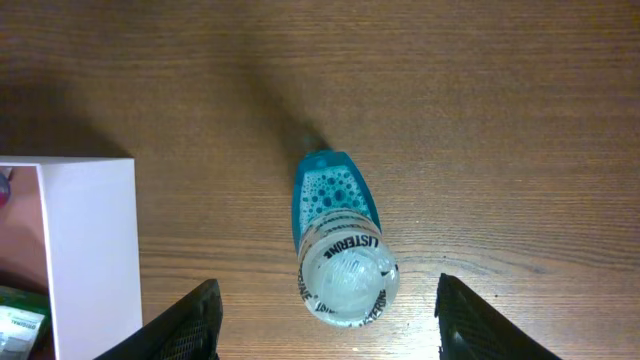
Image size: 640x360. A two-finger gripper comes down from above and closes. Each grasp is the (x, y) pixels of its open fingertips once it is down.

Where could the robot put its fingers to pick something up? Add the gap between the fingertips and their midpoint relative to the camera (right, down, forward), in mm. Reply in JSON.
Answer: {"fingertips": [[274, 262], [409, 234]], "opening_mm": 54, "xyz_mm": [10, 27, 127]}

